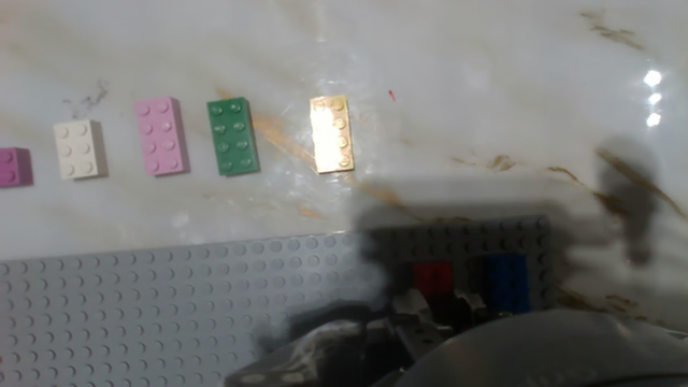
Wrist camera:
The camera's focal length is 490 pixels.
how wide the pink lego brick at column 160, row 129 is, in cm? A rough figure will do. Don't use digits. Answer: two centimetres
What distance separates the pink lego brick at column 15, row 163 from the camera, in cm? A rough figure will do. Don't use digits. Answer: twenty-one centimetres
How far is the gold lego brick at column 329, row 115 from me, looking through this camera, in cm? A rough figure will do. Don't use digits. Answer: twenty-one centimetres
